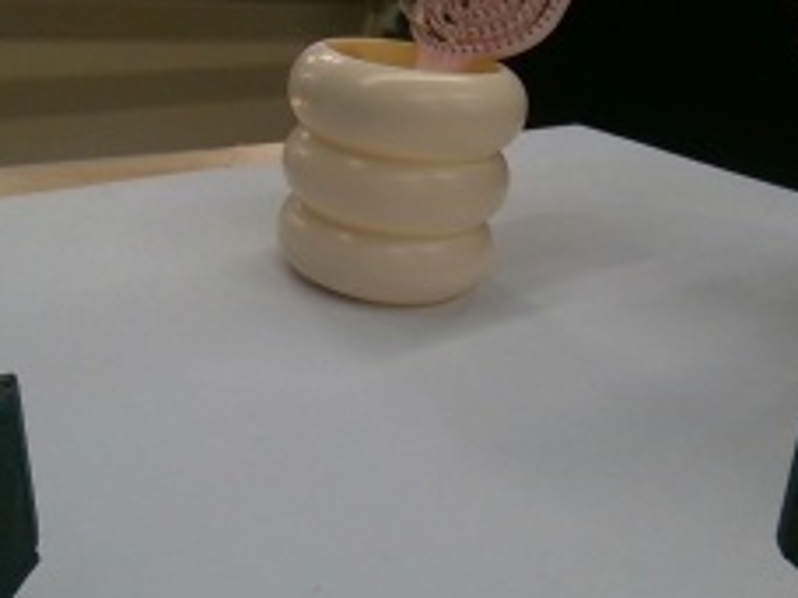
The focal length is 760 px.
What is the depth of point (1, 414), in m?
0.08
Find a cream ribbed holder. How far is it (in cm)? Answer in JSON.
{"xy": [393, 162], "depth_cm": 30.9}
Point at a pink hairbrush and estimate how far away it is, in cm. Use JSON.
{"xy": [481, 12], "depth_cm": 32.0}
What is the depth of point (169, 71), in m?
1.63
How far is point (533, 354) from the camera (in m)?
0.32
